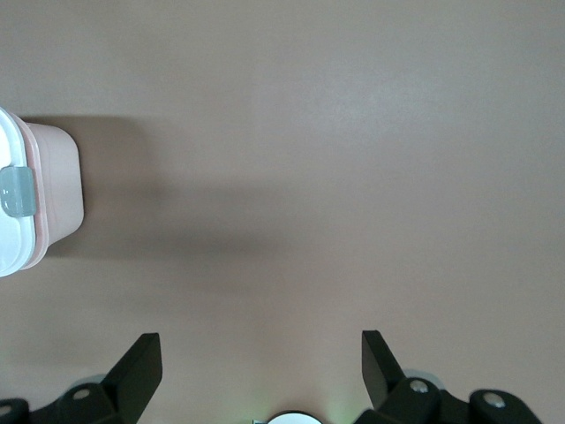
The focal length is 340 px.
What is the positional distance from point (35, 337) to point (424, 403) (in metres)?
0.847

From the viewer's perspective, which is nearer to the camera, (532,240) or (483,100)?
(483,100)

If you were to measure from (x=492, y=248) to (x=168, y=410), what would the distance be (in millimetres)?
723

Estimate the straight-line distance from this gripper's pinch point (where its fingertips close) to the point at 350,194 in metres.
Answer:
0.462

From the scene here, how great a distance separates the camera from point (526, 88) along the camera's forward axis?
545 mm

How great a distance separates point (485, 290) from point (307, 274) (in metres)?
0.326

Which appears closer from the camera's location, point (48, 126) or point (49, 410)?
point (49, 410)

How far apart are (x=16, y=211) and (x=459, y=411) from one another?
54.9 cm

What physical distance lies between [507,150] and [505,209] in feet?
0.334

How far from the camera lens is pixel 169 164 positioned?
607 millimetres

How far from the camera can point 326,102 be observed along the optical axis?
22.39 inches

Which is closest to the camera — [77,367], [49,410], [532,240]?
[49,410]

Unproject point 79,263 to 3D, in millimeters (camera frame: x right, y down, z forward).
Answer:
(-400, 98, 660)

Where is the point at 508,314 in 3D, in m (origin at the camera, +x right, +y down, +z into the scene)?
(0.417, 0.187, 0.629)

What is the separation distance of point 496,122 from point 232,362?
653 mm

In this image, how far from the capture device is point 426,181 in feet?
1.923

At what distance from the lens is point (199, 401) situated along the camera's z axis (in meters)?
0.712

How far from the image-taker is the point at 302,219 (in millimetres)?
614

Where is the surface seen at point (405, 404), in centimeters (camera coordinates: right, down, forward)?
(3.5, 5.4, 9.7)

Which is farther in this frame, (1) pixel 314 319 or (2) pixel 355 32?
(1) pixel 314 319

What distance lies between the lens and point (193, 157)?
60.2 centimetres

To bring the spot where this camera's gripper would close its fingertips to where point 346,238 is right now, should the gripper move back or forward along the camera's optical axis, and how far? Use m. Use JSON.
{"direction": "forward", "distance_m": 0.453}

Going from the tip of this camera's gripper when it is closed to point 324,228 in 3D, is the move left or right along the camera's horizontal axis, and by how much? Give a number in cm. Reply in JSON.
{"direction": "right", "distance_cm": 8.2}

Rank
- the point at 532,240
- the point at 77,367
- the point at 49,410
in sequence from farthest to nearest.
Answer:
the point at 77,367
the point at 532,240
the point at 49,410

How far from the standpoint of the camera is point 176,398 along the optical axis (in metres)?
0.714

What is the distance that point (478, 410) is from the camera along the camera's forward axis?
0.305ft

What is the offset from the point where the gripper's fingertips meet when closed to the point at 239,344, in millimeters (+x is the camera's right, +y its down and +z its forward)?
(-78, 199, 512)
